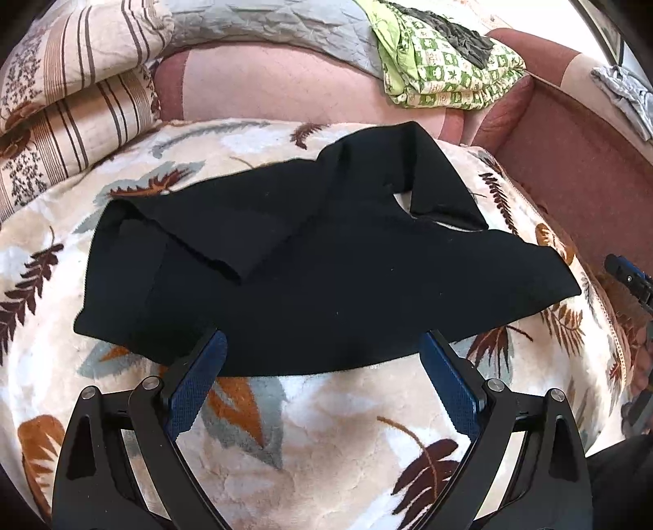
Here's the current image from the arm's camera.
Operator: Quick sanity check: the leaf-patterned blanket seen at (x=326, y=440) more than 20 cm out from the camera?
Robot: No
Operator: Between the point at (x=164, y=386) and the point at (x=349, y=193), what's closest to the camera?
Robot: The point at (x=164, y=386)
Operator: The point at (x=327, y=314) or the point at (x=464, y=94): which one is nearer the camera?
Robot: The point at (x=327, y=314)
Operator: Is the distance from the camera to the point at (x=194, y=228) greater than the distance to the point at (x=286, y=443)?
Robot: Yes
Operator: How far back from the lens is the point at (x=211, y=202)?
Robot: ~17.2 cm
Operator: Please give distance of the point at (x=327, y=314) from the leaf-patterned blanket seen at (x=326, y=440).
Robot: ~7.9 cm
